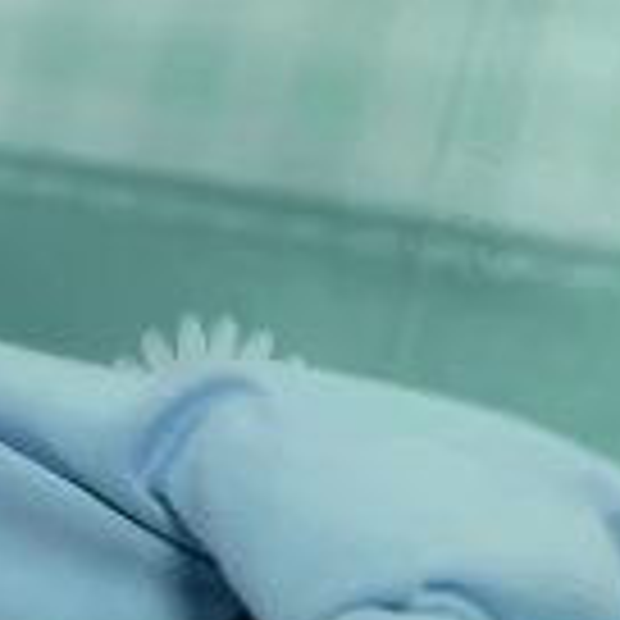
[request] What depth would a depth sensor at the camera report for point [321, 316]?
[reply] approximately 0.52 meters
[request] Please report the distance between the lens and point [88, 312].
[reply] approximately 0.54 meters
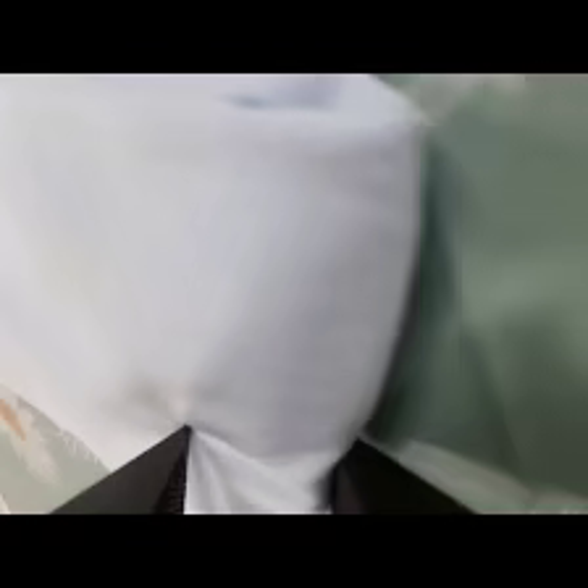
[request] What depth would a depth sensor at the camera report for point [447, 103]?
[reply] approximately 0.11 meters
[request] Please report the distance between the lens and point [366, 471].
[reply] approximately 0.15 meters
